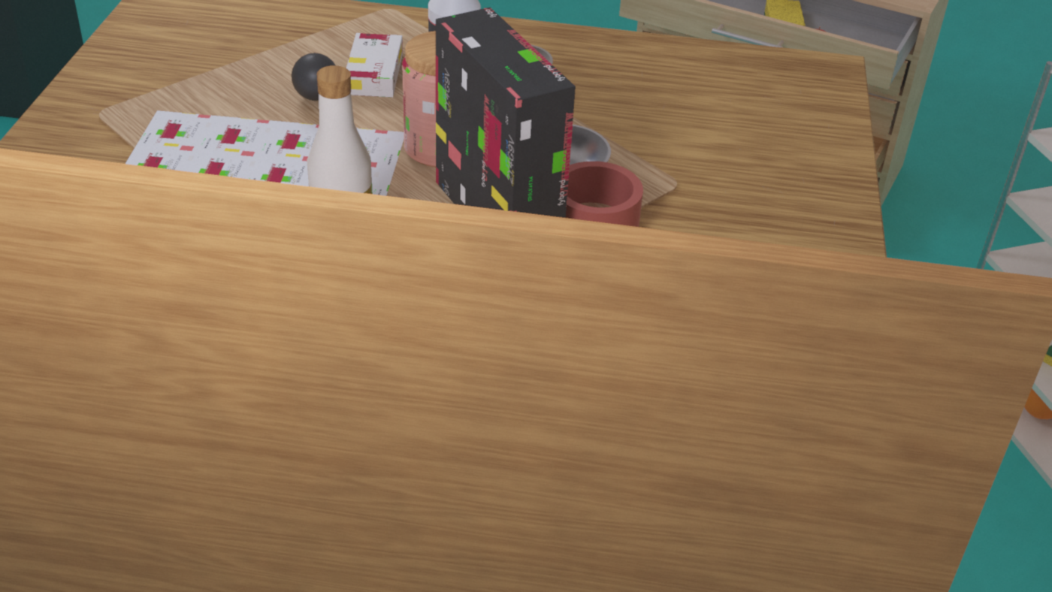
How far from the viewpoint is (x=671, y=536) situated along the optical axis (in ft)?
3.263

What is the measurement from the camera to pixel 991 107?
337.6cm

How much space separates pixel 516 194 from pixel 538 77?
0.116 meters

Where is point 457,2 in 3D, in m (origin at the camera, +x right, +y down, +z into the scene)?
(-0.081, -0.348, 1.513)

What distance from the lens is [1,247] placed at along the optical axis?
90.7cm

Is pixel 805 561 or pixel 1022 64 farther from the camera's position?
pixel 1022 64

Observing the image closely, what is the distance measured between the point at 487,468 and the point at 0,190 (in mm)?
402

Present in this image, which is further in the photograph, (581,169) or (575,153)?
(575,153)

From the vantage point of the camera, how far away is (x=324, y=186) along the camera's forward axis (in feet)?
3.897

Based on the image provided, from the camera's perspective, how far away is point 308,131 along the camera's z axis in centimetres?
149.0

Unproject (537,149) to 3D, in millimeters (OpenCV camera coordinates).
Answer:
(11, -141, 1226)

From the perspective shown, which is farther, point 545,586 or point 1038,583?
point 1038,583

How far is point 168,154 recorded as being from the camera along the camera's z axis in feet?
4.732

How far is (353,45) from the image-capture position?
62.91 inches

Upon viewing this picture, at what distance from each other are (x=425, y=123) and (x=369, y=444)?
0.522m

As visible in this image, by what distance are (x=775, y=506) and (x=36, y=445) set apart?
0.593 meters

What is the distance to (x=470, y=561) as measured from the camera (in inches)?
41.41

